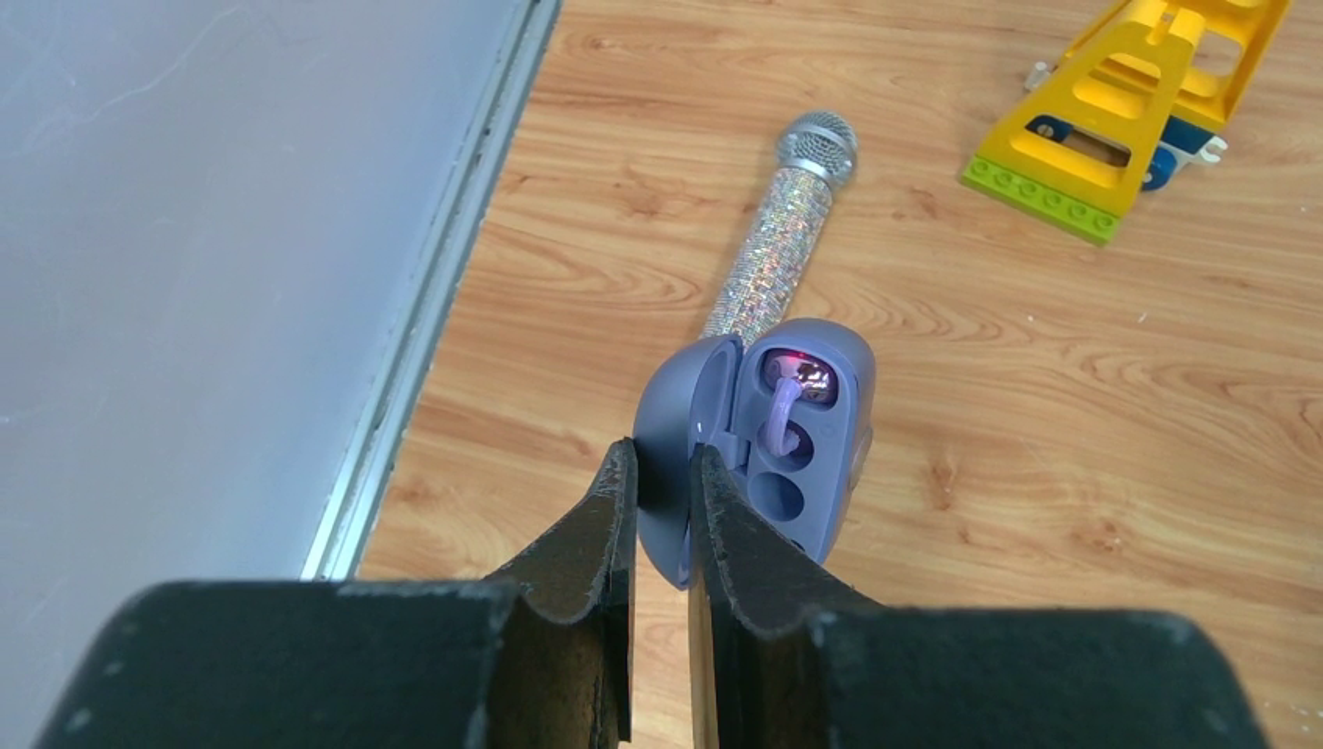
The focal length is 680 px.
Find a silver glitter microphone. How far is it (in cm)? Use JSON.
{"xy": [773, 250], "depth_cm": 39.7}
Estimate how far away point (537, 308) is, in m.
0.44
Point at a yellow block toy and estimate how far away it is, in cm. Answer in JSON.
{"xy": [1122, 108], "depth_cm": 34.8}
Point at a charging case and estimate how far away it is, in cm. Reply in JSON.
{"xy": [794, 439], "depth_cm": 14.6}
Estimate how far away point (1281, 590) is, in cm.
35.0
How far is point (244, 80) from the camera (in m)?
0.33
